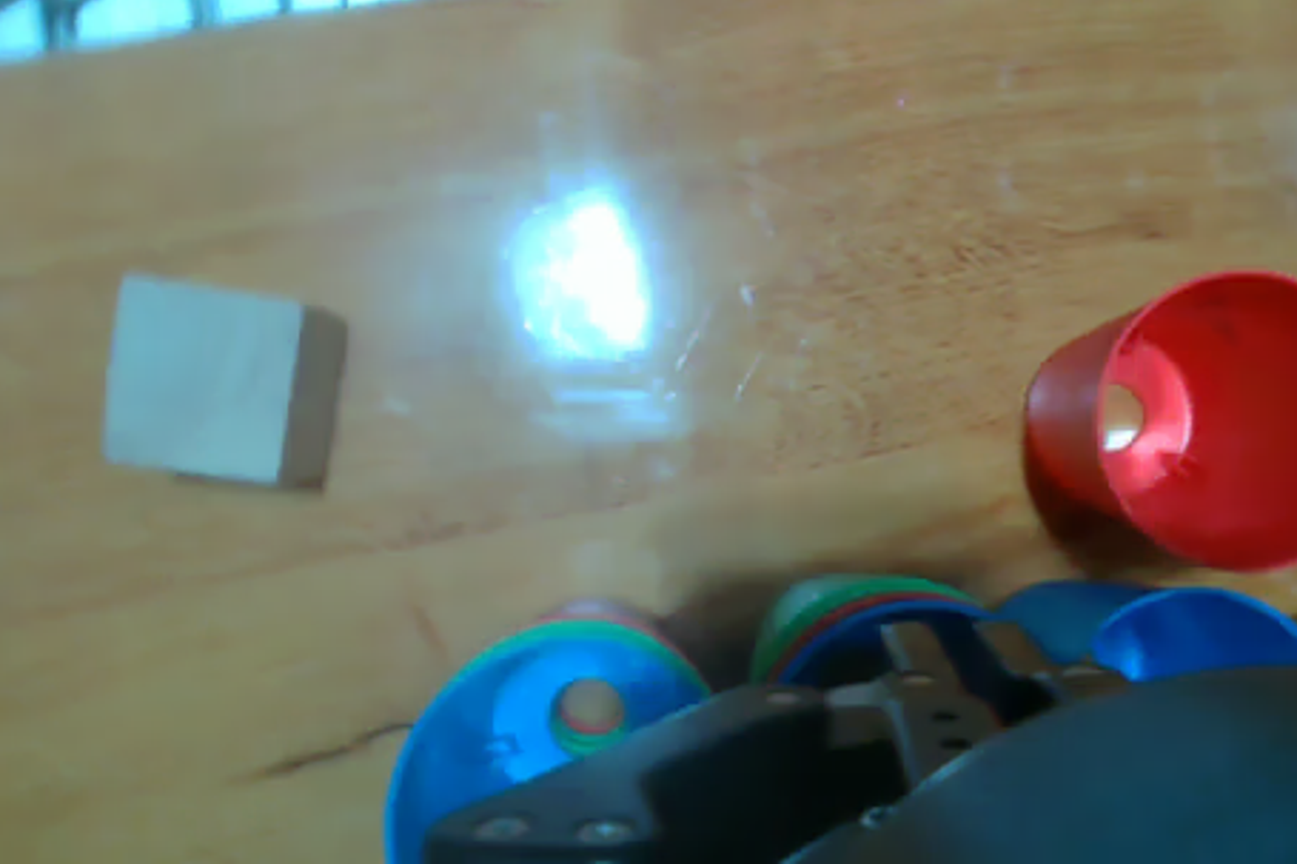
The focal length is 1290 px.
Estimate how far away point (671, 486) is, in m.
0.40
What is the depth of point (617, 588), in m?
0.40
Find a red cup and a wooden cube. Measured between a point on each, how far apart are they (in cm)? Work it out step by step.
Red cup: at (1244, 474), depth: about 38.5 cm
Wooden cube: at (223, 369), depth: about 34.2 cm
Offset across the image: about 28.8 cm
Depth offset = 38.5 - 34.2 = 4.3 cm
Straight-line distance = sqrt(offset across the image^2 + depth offset^2) = sqrt(28.8^2 + 4.3^2) = 29.1 cm
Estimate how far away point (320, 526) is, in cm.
39.3
